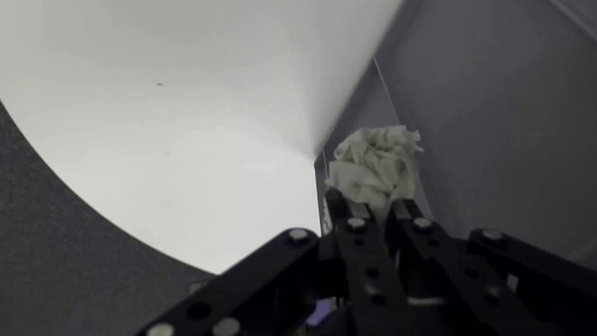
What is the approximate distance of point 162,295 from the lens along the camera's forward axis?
2555 mm

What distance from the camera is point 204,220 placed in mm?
749

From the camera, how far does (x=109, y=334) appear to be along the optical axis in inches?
115.78

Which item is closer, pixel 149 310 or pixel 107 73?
pixel 107 73

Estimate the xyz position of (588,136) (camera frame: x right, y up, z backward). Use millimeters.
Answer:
(161, 18, -231)

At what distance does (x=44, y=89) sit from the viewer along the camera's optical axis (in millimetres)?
526

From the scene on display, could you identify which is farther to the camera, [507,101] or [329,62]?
[329,62]

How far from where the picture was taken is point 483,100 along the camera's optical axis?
1.058 ft

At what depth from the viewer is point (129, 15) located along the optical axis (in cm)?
46.0

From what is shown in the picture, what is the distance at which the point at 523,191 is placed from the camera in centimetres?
26.7

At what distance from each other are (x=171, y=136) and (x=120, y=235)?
1.68m

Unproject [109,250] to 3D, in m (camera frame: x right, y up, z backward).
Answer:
(-1.008, -0.436, -2.147)

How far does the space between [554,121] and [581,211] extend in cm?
6.0

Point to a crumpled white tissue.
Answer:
[378, 162]

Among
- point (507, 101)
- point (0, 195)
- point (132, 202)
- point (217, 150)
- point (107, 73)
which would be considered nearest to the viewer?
point (507, 101)

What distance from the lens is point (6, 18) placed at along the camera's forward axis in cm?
45.4

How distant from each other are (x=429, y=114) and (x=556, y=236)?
17.6 centimetres

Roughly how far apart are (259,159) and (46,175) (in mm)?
1477
